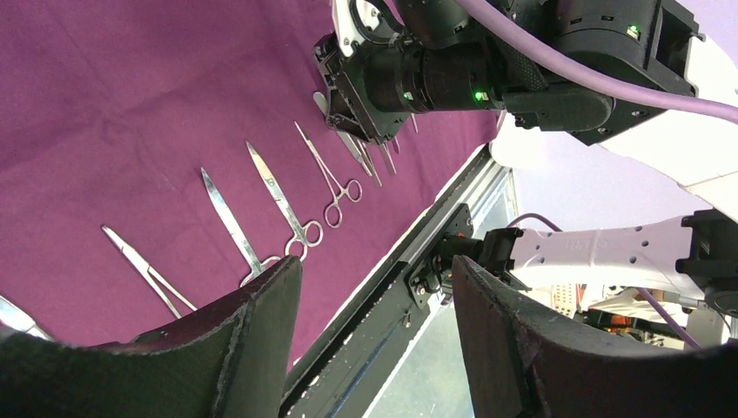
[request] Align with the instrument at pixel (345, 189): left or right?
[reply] Left!
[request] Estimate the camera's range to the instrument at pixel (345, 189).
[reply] Close to 17.1 inches.
